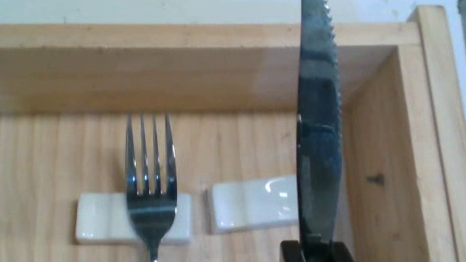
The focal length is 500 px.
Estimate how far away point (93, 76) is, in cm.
32.3
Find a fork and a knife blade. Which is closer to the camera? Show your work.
Fork: pixel (150, 197), depth ≈ 33.2 cm
Knife blade: pixel (319, 138), depth ≈ 17.6 cm
Depths: 17.6 < 33.2
Closer to the camera: knife blade
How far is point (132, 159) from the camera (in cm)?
33.8
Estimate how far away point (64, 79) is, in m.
0.324
